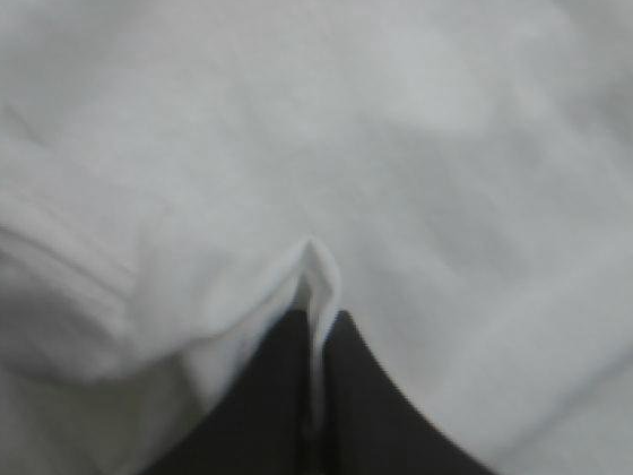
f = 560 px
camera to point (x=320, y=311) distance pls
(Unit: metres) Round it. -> Its depth is about 0.12m.
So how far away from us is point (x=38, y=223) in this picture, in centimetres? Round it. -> Depth: 11cm.
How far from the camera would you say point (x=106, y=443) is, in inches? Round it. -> I'd estimate 5in.
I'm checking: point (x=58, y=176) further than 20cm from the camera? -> No.
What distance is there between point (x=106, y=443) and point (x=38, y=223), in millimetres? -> About 52mm apart.
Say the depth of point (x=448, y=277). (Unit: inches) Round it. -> 6in, roughly.
